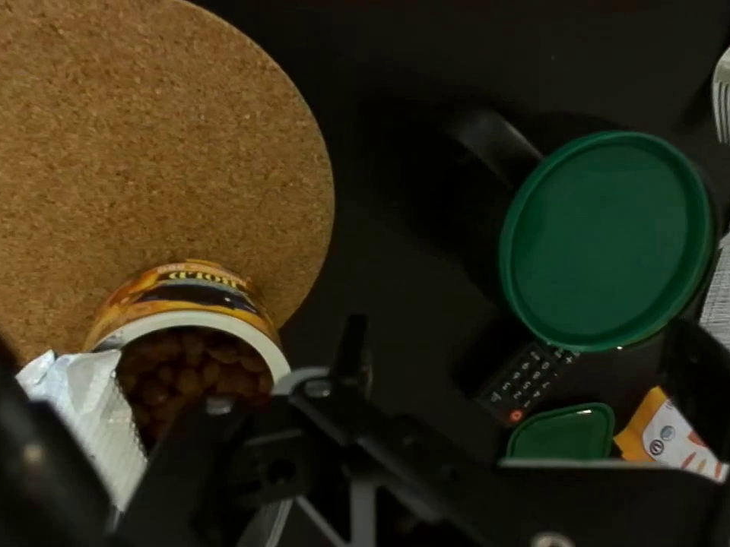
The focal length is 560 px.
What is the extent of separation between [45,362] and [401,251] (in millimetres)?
175

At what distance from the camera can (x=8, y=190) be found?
0.807 ft

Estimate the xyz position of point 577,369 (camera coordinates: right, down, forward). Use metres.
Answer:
(0.151, 0.068, 0.386)

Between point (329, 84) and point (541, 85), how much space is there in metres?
0.12

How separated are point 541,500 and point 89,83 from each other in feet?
0.79

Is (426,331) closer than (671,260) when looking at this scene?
No

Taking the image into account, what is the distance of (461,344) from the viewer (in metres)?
0.35

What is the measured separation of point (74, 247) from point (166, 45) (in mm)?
98

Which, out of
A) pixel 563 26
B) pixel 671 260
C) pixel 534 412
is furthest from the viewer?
pixel 534 412

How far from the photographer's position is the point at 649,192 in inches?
8.18

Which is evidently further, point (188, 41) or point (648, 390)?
point (648, 390)

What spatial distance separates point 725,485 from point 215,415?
8.5 cm

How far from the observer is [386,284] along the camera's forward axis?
320mm

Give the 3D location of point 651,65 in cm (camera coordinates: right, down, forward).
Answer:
(16.7, -12.2, 31.4)

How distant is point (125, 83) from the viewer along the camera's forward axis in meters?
0.24

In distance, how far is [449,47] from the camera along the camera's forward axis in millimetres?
280

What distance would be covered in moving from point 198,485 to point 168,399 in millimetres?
183

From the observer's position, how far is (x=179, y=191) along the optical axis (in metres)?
0.26

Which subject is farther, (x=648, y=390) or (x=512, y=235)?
(x=648, y=390)

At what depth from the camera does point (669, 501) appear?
0.274 ft

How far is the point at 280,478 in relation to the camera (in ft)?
0.38

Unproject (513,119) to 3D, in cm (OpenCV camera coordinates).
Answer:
(8.3, -8.6, 30.4)

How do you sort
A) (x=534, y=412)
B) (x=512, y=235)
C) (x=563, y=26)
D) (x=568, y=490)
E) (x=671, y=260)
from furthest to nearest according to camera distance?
(x=534, y=412) → (x=563, y=26) → (x=671, y=260) → (x=512, y=235) → (x=568, y=490)
